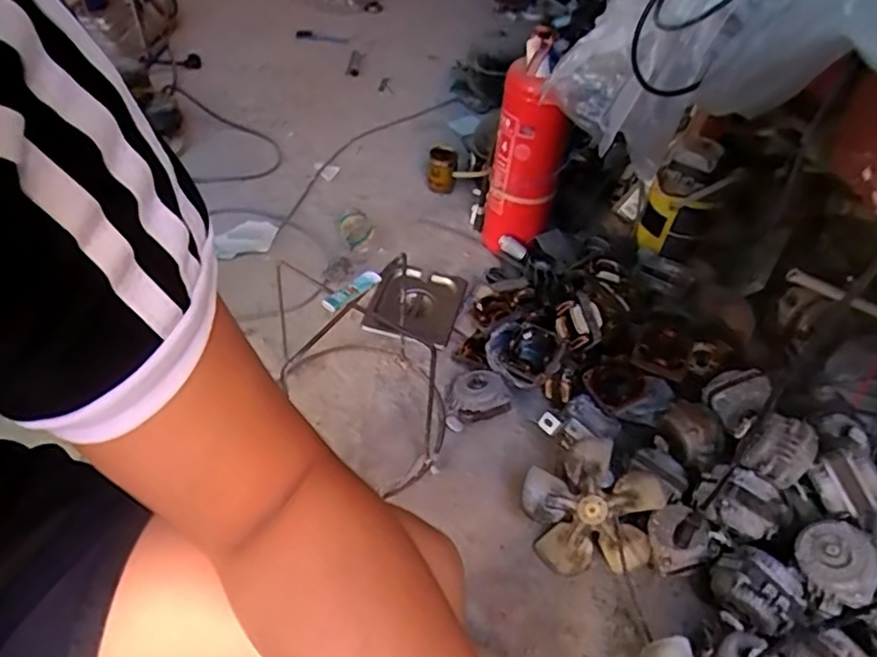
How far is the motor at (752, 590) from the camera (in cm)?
73.7
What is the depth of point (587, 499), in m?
0.817
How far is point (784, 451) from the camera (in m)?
0.727
